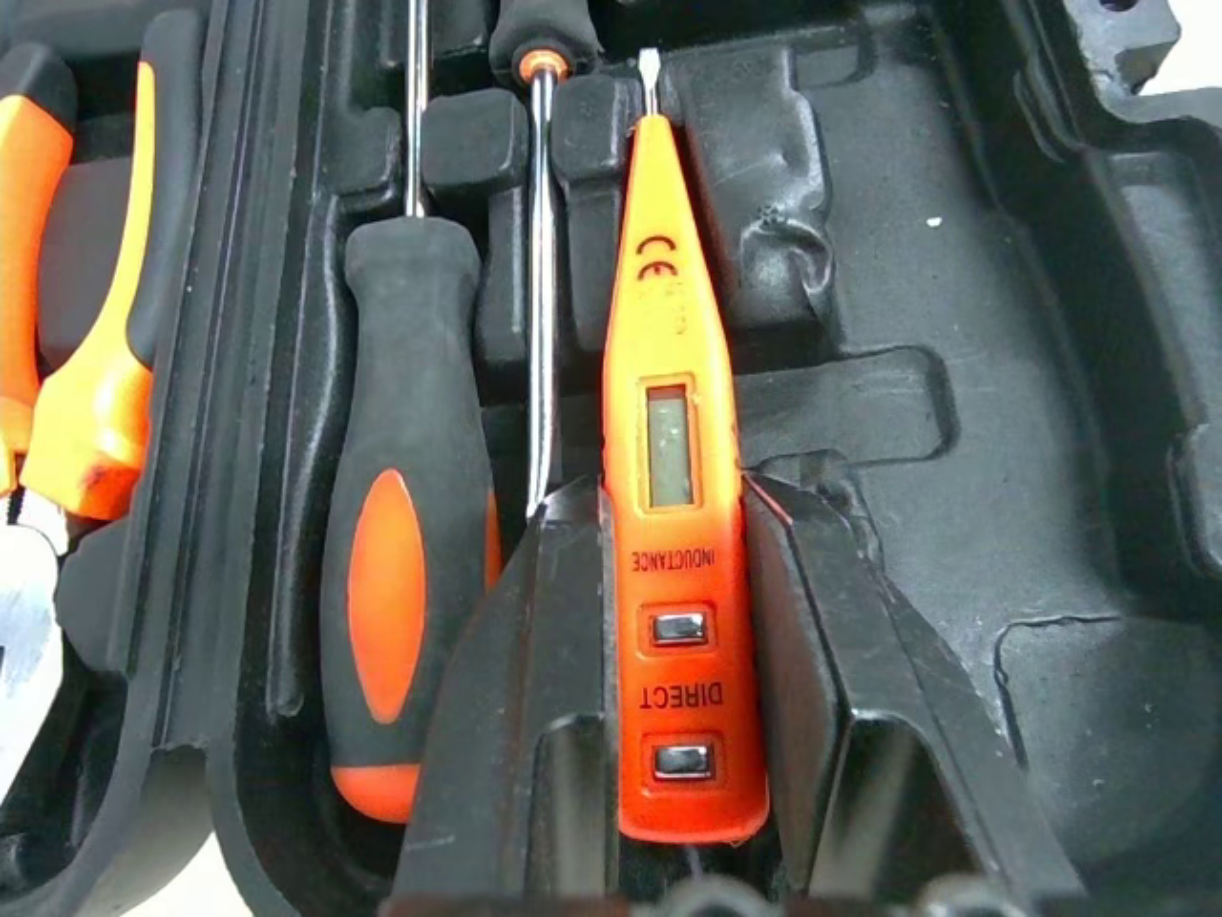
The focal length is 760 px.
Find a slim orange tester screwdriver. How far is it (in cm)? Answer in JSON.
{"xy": [671, 461], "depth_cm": 9.1}
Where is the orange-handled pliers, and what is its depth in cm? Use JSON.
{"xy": [92, 405], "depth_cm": 11.7}
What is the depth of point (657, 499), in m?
0.089
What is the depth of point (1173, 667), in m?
0.100
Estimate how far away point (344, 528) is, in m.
0.105
